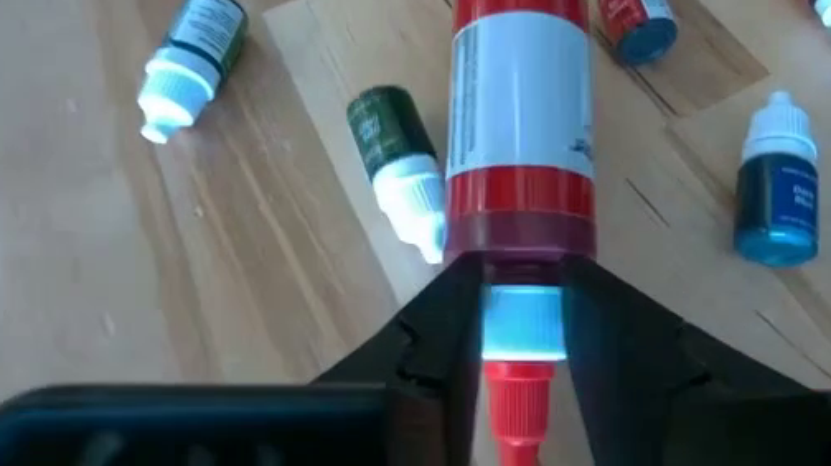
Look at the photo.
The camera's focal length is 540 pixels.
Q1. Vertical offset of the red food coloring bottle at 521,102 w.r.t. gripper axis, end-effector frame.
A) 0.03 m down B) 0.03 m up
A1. B)

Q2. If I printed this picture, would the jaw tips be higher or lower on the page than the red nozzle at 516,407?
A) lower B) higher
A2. B)

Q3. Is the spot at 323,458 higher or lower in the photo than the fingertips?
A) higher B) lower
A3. B)

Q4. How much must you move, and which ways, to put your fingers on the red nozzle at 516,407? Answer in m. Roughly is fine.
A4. 0.00 m left / 0.02 m down / 0.01 m back

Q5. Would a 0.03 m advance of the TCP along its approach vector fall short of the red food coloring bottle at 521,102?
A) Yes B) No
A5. B)

